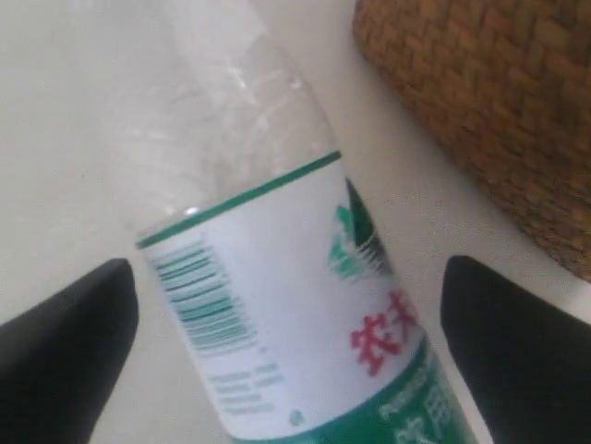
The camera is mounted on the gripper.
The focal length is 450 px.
What's the spatial distance between the point at 407,112 and the bottle near 277,305? 13.2 cm
Can you tell if the bottle near 277,305 is more than 20 cm away from the camera? no
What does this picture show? A clear plastic bottle with a white and green label lies on a pale surface between two dark gripper fingers, with a brown woven object at the upper right.
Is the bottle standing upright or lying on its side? Lying on its side
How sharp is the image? The image is soft and blurry, so the small print can't be read.
How far from the camera would you say the point at 121,241 is? 16.2 cm
